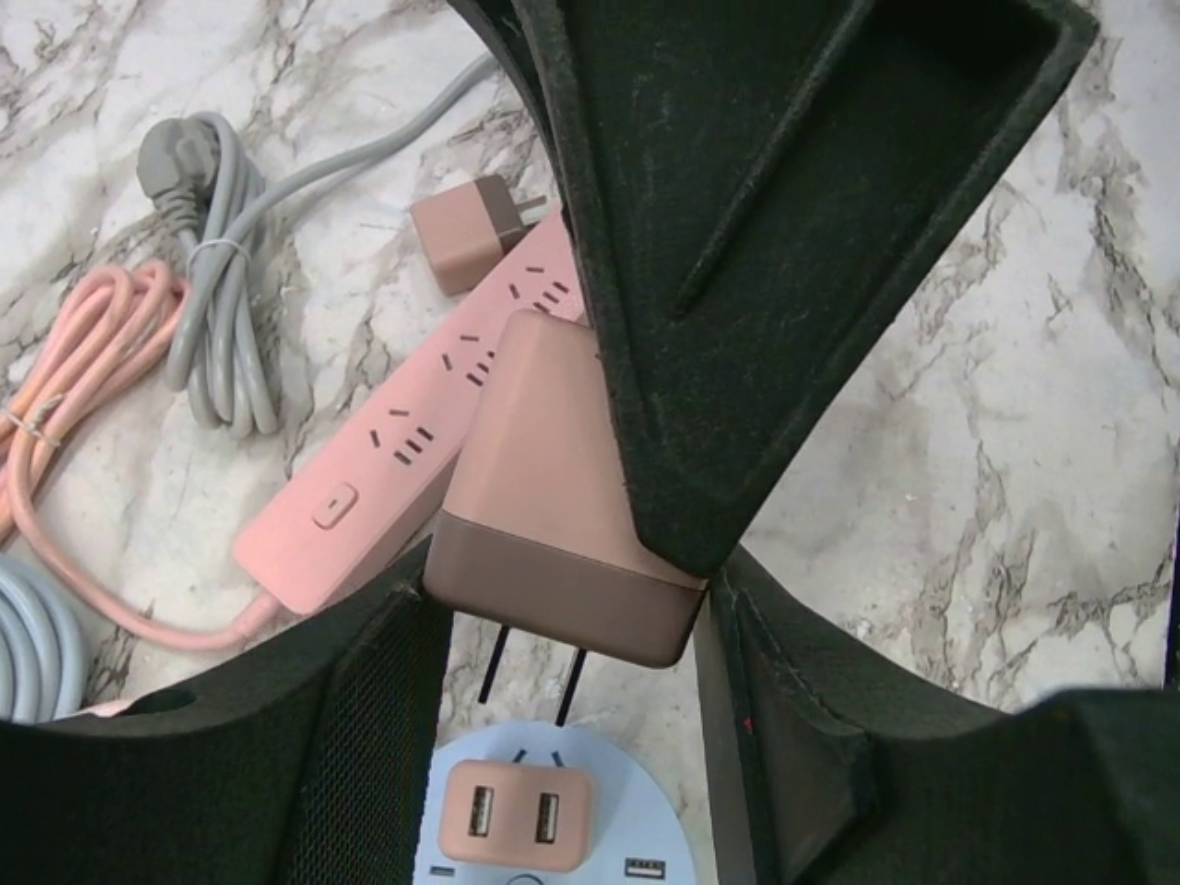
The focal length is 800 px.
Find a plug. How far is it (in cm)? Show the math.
Position in the image: (517, 806)
Edges: (443, 807), (590, 822)
Apparent size = sqrt((590 - 443)^2 + (822 - 807)^2) = 148 px
Physical size: about 4.0 cm
Depth = focal length * physical size / apparent size = 800 * 4.0 / 148 = 21.6 cm
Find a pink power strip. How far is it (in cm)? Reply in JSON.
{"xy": [360, 498], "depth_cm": 29.9}
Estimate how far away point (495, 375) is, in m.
0.118
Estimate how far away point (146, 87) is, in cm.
42.2
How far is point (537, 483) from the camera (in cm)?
11.3
